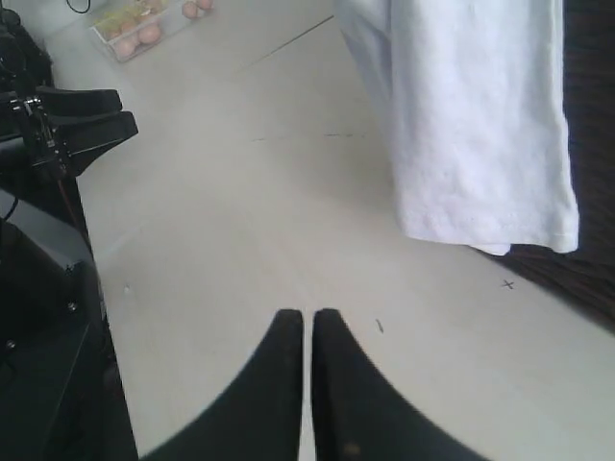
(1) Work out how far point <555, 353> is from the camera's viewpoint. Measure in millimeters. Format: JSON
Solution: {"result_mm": 329}
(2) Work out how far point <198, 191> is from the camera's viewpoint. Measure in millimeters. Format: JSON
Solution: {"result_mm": 643}
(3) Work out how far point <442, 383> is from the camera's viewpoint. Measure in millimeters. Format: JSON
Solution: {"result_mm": 341}
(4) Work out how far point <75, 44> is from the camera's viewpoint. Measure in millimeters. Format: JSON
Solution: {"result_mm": 1589}
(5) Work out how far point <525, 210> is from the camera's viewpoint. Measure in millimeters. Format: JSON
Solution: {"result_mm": 251}
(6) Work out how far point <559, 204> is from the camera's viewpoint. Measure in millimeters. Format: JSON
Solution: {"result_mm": 235}
